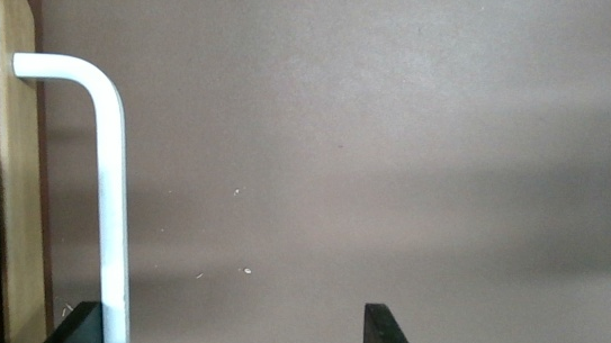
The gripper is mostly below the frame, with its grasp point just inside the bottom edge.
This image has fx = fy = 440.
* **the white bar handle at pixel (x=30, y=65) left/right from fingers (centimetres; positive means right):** -6.2
